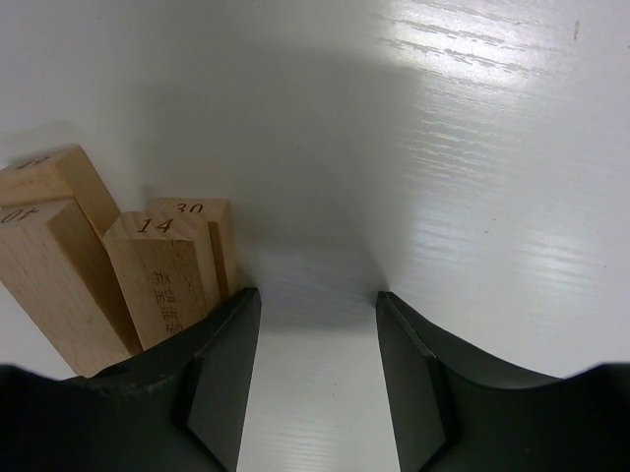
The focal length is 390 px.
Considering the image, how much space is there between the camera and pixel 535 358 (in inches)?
6.60

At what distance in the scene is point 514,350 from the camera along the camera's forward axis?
0.541 ft

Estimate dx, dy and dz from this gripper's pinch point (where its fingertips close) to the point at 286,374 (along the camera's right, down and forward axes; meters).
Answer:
(-0.013, 0.039, 0.026)

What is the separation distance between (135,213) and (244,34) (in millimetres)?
60

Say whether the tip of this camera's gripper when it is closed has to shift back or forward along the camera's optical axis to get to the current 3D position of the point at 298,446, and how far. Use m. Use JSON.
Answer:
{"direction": "forward", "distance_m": 0.061}

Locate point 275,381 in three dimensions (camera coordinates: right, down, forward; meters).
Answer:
(-0.022, 0.065, 0.178)

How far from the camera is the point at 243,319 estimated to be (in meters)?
0.118

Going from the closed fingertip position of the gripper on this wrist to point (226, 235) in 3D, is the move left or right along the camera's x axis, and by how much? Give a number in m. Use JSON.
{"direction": "left", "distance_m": 0.028}

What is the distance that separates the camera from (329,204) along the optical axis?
126 millimetres

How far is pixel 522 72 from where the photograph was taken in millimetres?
103

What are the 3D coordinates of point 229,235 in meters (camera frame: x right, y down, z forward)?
(-0.030, -0.002, 0.128)

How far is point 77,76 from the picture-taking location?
10.5 centimetres

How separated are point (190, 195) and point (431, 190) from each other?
7.7cm

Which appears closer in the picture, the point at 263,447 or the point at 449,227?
the point at 449,227

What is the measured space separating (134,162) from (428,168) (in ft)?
0.297

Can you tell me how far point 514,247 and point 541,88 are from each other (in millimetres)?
54

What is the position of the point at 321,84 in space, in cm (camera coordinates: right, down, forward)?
(0.0, -4.3, 10.5)

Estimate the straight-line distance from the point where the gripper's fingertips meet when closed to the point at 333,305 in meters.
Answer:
0.008

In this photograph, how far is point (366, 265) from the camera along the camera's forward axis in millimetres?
140

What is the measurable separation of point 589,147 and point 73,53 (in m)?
0.148

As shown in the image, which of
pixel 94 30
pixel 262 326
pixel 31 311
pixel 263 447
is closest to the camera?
pixel 94 30

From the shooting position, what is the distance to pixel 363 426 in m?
0.198

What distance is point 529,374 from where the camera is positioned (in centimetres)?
7.0

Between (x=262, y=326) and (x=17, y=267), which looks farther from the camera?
(x=262, y=326)

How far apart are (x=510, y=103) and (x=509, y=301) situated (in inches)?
3.04

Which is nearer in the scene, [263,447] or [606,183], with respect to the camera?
[606,183]

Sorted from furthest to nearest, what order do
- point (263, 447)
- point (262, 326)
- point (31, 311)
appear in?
point (263, 447) → point (262, 326) → point (31, 311)
